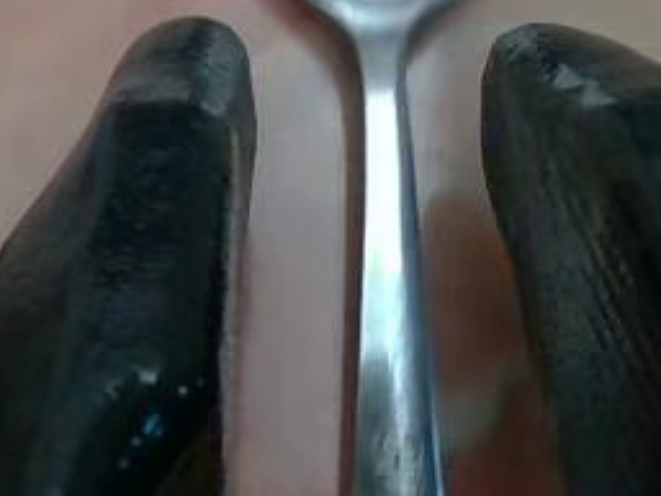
Input: Need depth of pixel column 189, row 62 from the camera. (Unit: centimeters) Return JSON.
Output: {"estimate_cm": 9.8}
Input: Tell me the distance from the viewpoint to pixel column 315, row 286. (Unit: centimeters) Return JSON.
Output: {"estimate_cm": 10.8}
Input: is the camera less than 21 cm away from pixel column 281, row 276
Return JSON.
Output: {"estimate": true}
Input: Is the distance from the camera to pixel column 554, row 134 smaller than the distance from the camera to pixel column 410, row 32? Return JSON.
Output: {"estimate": true}
Input: I'm checking: pixel column 320, row 283 further than 18 cm from the camera? Return JSON.
Output: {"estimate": false}
Input: distance from camera to pixel column 358, row 427, in centimeters? Return JSON.
Output: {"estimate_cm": 9.8}
